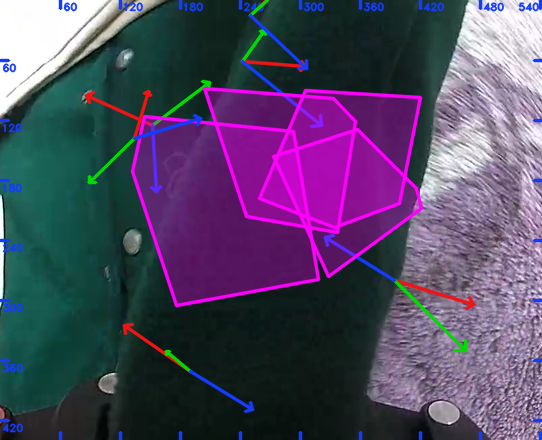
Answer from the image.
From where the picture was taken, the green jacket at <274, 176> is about 6.9 centimetres away.
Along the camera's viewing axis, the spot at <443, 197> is 16.5 centimetres out.
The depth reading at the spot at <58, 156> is 28.2 centimetres.
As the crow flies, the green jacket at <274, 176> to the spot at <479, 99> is 13.3 centimetres.
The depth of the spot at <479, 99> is 15.8 centimetres.
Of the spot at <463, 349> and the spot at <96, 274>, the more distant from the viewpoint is the spot at <96, 274>.
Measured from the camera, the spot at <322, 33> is 7.3 centimetres away.
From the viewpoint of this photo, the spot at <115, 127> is 25.3 centimetres away.
